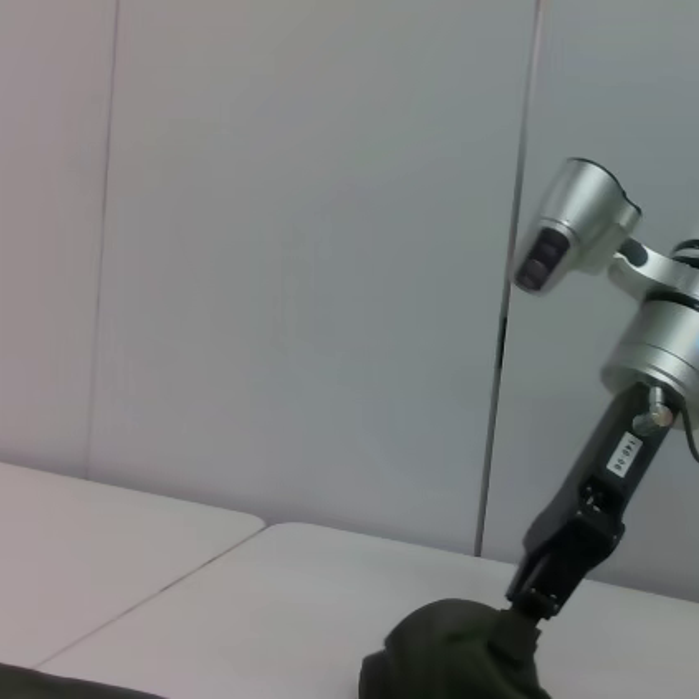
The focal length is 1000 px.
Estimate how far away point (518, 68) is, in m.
0.823
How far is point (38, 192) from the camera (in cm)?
94.8
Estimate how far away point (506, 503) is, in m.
0.856
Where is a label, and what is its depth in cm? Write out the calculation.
Position in the image: (628, 446)
Edge pixels: (614, 473), (634, 435)
Size in pixels = sqrt((634 - 614)^2 + (473 - 435)^2) = 43 px
True size ≈ 2.3 cm
Distance = focal length * true size / size in pixels = 1000 * 2.3 / 43 = 53.5 cm
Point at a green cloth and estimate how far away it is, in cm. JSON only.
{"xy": [470, 641], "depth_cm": 50.9}
